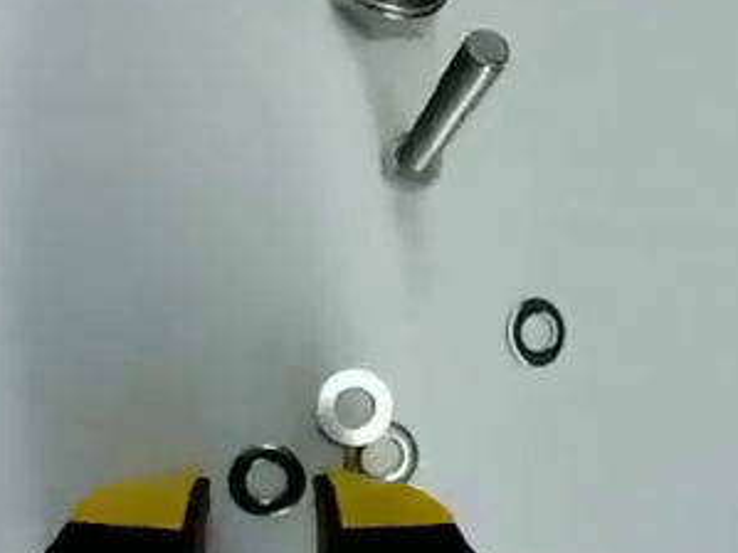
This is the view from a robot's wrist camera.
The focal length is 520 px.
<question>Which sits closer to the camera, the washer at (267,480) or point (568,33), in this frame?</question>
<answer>Comparing the washer at (267,480) and point (568,33), the smaller distance from the camera belongs to the washer at (267,480).</answer>
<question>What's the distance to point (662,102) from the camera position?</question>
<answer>From the lens, point (662,102) is about 18.0 centimeters away.</answer>
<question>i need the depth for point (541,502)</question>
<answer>Relative to the camera, point (541,502) sits at a depth of 14.1 centimeters.</answer>
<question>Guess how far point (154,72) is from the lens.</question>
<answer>From where the picture was taken, point (154,72) is about 14.0 centimeters away.</answer>
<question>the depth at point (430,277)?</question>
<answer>The estimated depth of point (430,277) from the camera is 14.6 centimeters.</answer>
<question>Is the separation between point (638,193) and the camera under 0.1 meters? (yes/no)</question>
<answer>no</answer>
